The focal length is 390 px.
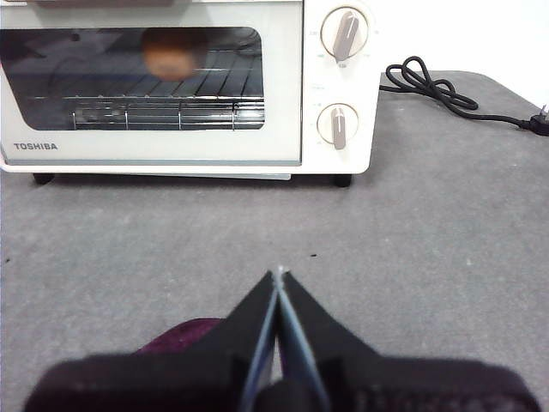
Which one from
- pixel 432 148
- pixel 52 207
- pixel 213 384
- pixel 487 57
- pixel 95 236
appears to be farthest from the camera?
pixel 487 57

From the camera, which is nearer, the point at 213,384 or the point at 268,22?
the point at 213,384

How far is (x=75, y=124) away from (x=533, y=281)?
0.405 m

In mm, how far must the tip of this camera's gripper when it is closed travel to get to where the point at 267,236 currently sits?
203

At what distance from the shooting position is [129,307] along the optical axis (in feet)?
0.888

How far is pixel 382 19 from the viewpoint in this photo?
11.58 inches

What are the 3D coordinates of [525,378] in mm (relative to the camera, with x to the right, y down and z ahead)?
(142, 102, 225)

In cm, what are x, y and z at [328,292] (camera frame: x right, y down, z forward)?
(3.4, 6.4, 28.2)

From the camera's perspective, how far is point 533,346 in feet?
0.800

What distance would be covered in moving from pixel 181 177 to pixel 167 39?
0.495 feet

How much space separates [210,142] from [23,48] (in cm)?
16.7

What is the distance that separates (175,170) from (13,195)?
169 mm

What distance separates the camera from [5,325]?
0.257m

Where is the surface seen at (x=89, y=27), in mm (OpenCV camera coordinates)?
(-150, -139, 303)

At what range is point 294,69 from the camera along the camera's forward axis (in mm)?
319

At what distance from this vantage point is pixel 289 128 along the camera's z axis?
350 millimetres

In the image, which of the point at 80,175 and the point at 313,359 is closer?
the point at 313,359

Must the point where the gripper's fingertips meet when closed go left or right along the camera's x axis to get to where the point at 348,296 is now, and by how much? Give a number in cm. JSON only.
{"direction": "right", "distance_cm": 4.9}

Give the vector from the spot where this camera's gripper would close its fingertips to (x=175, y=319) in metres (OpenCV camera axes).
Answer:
(-0.071, 0.052, 0.128)

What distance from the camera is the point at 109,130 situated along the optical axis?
0.357 m

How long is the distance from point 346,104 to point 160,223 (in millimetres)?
196

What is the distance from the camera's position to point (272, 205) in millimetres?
376

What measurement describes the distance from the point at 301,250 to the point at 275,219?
0.159 feet

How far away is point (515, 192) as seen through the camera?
39.3 cm

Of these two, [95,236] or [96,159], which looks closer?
[95,236]

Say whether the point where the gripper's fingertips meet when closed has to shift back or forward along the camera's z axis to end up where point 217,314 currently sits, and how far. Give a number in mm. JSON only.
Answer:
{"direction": "forward", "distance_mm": 132}

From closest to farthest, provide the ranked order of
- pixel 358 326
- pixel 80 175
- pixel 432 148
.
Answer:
pixel 358 326
pixel 80 175
pixel 432 148
